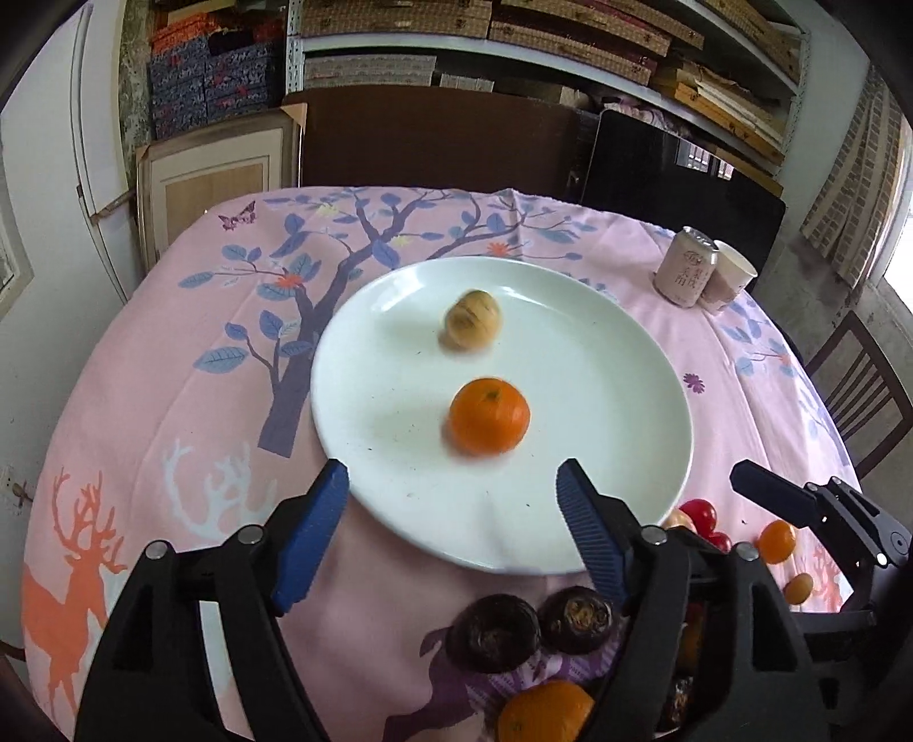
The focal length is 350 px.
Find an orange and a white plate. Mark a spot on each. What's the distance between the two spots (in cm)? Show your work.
Orange: pixel (489, 415), depth ≈ 18.2 cm
White plate: pixel (600, 387), depth ≈ 25.3 cm
Offset in the image plane ≈ 9.5 cm
Depth offset = 25.3 - 18.2 = 7.1 cm
Straight-line distance = sqrt(offset in the image plane^2 + depth offset^2) = sqrt(9.5^2 + 7.1^2) = 11.9 cm
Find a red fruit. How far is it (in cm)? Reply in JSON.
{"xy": [699, 511], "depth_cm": 16.8}
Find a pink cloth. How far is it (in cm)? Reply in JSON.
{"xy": [185, 431], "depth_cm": 18.2}
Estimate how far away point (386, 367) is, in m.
0.236
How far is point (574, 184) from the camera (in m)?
0.954
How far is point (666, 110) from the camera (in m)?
0.787
